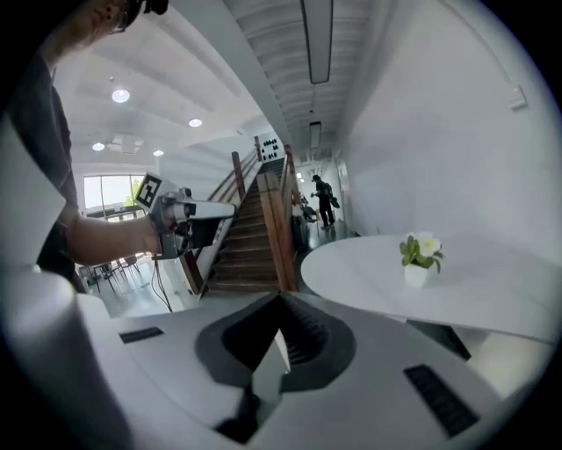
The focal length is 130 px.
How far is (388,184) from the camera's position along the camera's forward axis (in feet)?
4.27

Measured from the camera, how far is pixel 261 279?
1.62 metres

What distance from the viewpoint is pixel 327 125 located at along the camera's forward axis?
2.53 metres

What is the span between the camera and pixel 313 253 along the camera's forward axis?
0.66m

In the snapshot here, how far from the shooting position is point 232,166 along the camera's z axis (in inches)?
126.49

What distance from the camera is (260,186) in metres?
1.14

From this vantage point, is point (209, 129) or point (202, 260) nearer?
point (202, 260)

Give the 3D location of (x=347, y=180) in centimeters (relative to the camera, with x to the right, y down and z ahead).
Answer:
(159.2, -110.8, 298.3)

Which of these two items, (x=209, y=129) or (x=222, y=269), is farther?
(x=209, y=129)

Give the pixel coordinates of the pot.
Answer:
(417, 277)

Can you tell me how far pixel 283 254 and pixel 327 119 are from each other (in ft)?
9.61

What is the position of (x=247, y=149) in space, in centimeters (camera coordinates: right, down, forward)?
(-127.6, -270.8, 427.0)

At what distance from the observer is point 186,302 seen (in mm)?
1455

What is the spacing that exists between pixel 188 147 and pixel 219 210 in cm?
268.4

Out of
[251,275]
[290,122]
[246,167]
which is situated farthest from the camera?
[246,167]

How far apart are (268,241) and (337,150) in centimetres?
314.9

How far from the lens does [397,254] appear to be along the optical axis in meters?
0.45

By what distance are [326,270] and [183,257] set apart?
178.4cm
